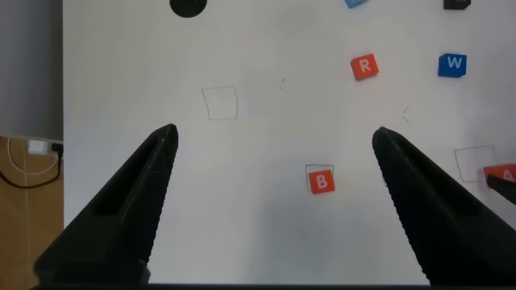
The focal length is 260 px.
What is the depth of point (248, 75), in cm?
38.7
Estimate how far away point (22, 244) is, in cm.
109.0
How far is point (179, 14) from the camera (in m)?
0.398
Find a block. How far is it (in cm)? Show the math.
Pixel: (452, 61)
Edges: (451, 76), (453, 54)
Size in the image = √((453 - 451)² + (76 - 54)²) = 22 px
True size ≈ 3.1 cm
Distance from the camera = focal length · true size / size in the image = 260 · 3.1 / 22 = 36.6 cm
